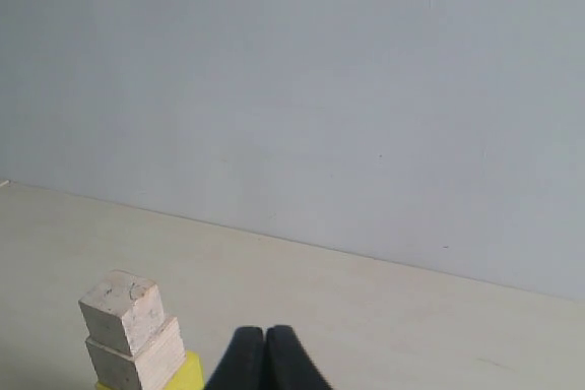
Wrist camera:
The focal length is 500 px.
**Question:** Towing the thin white strip and the cube @ [123, 314] away from the lens together, is the thin white strip the trailing one?
(A) no
(B) yes
**Answer:** A

**Question:** If the image were rotated 180 degrees, which side of the cube @ [123, 314] would the thin white strip be on, right or left?
(A) right
(B) left
**Answer:** A

**Question:** If the arm drove the camera straight at either of the thin white strip or the cube @ [123, 314] at the same speed, which would leave more time to stop before impact?
(A) the cube
(B) the thin white strip
**Answer:** B

**Question:** After spinning the image half a turn, is the cube @ [123, 314] on the right-hand side?
(A) no
(B) yes
**Answer:** B

**Question:** Sorting detections by x ascending, would the thin white strip come after or before an object sitting exactly at the image centre?
(A) before
(B) after
**Answer:** A

